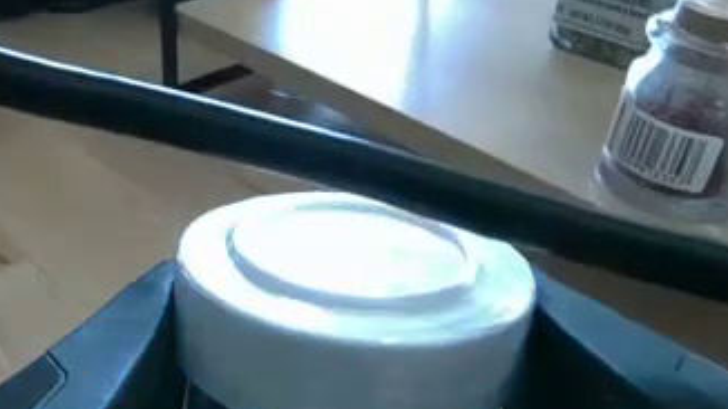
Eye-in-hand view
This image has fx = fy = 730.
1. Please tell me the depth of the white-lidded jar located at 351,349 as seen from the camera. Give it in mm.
72 mm.
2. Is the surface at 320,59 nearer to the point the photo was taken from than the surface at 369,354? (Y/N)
N.
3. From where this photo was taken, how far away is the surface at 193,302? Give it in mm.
79 mm.
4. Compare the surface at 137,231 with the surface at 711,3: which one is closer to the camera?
The surface at 711,3.
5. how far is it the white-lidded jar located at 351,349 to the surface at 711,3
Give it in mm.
178 mm.
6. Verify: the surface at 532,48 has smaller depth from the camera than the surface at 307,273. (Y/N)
N.
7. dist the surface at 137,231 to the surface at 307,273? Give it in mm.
195 mm.
